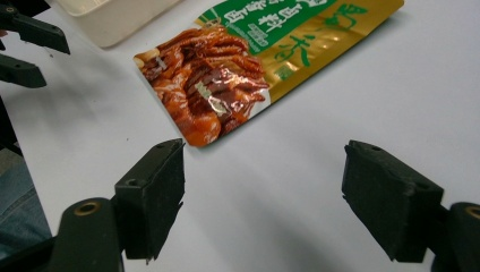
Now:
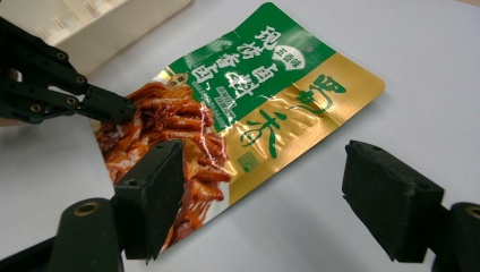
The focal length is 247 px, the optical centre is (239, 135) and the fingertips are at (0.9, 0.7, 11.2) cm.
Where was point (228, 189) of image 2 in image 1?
[268, 93]
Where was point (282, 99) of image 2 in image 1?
[310, 25]
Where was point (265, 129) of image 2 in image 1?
[296, 48]
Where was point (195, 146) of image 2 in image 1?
[234, 65]
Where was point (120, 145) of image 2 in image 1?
[164, 75]
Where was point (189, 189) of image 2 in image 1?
[232, 96]
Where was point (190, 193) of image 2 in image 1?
[233, 99]
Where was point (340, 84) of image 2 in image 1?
[361, 7]
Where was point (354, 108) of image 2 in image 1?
[377, 21]
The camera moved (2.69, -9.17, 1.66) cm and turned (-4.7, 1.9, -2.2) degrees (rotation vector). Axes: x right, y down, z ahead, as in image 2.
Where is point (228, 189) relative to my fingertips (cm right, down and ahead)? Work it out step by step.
Match in image 1: (268, 93)
Lens distortion: small
With the camera's turn undone = (268, 93) rotated by (4.7, -1.9, 2.2) degrees = (262, 73)
Shift in y = 73 - 189 = -116 px
Pixels from centre = 73 - 135 = -62 px
Depth = (focal length * move down - pixels from centre * move ahead) / shift = (247 * (-9.17) - (-62) * 1.66) / (-116) = (-2264.99 - (-102.92)) / (-116) = -2162.07 / (-116) = 18.6 cm
Right of the camera = (x - centre x) * depth / focal length = (228 - 239) * 18.6 / 247 = -0.8 cm
Down from the camera = (y - centre y) * depth / focal length = (189 - 135) * 18.6 / 247 = 4.1 cm
Offset = (right, down, depth) - fingertips = (-0.8, 4.1, 18.6) - (0.9, 0.7, 11.2) = (-1.7, 3.4, 7.4) cm
Is that point where the fingertips would close? no
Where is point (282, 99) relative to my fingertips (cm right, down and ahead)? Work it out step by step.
Match in image 1: (310, 25)
Lens distortion: small
With the camera's turn undone = (310, 25) rotated by (4.7, -1.9, 2.2) degrees = (309, 4)
Shift in y = 4 - 99 = -95 px
Pixels from centre = 4 - 135 = -131 px
Depth = (focal length * move down - pixels from centre * move ahead) / shift = (247 * (-9.17) - (-131) * 1.66) / (-95) = (-2264.99 - (-217.46)) / (-95) = -2047.53 / (-95) = 21.6 cm
Right of the camera = (x - centre x) * depth / focal length = (282 - 239) * 21.6 / 247 = 3.8 cm
Down from the camera = (y - centre y) * depth / focal length = (99 - 135) * 21.6 / 247 = -3.1 cm
Offset = (right, down, depth) - fingertips = (3.8, -3.1, 21.6) - (0.9, 0.7, 11.2) = (2.9, -3.8, 10.4) cm
Is that point where the fingertips would close? no
